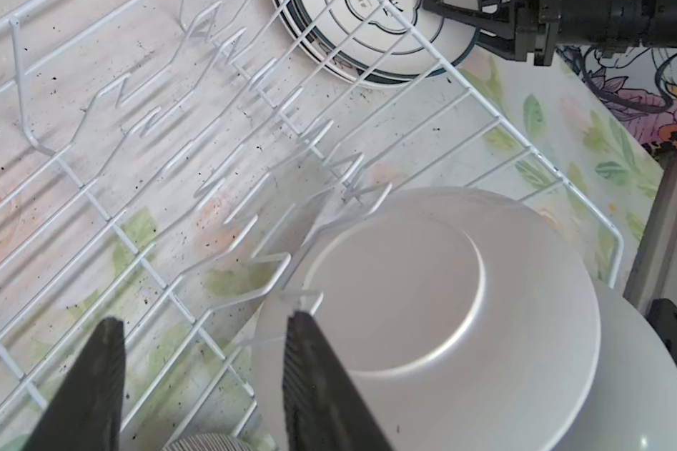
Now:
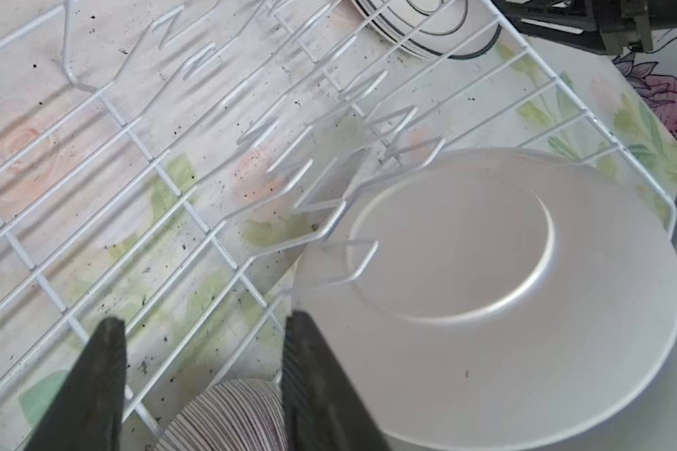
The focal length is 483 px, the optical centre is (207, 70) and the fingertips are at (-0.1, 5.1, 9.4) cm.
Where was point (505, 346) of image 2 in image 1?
[446, 394]
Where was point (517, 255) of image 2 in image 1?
[452, 301]
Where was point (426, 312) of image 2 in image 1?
[371, 366]
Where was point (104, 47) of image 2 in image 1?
[65, 107]
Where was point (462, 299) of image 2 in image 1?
[404, 350]
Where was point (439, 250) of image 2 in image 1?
[383, 298]
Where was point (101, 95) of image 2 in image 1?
[59, 158]
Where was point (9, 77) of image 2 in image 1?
out of view
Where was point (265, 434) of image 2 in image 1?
out of view
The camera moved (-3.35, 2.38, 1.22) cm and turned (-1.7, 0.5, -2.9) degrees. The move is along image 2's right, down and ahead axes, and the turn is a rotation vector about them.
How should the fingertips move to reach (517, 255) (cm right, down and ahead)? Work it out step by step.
Same point in image 1: (452, 301)
Lens distortion: small
Corrected for the turn = (452, 301) rotated by (1.7, -0.5, 2.9) degrees = (432, 294)
Shift in x = 432 - 517 = -85 px
Pixels from centre = 432 - 207 = 225 px
Depth = (focal length × move right - pixels from centre × move ahead) / shift = (483 × (-3.35) - 225 × 1.22) / (-85) = (-1618.05 - 274.5) / (-85) = -1892.55 / (-85) = 22.3 cm
Right of the camera ≈ 14.4 cm
Down from the camera ≈ 8.0 cm
Offset = (right, down, depth) - fingertips = (14.4, 8.0, 22.3) - (-0.1, 5.1, 9.4) = (14.5, 2.9, 12.9) cm
Between the fingers? no
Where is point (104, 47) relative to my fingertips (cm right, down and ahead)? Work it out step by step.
Same point in image 1: (65, 107)
Lens distortion: small
Corrected for the turn = (65, 107) rotated by (1.7, -0.5, 2.9) degrees = (59, 85)
Shift in x = 59 - 104 = -45 px
Pixels from centre = 59 - 207 = -148 px
Depth = (focal length × move right - pixels from centre × move ahead) / shift = (483 × (-3.35) - (-148) × 1.22) / (-45) = (-1618.05 - (-180.56)) / (-45) = -1437.49 / (-45) = 31.9 cm
Right of the camera = (x - centre x) × depth / focal length = (104 - 207) × 31.9 / 483 = -6.8 cm
Down from the camera = (y - centre y) × depth / focal length = (47 - 70) × 31.9 / 483 = -1.5 cm
Offset = (right, down, depth) - fingertips = (-6.8, -1.5, 31.9) - (-0.1, 5.1, 9.4) = (-6.7, -6.6, 22.5) cm
Between the fingers? no
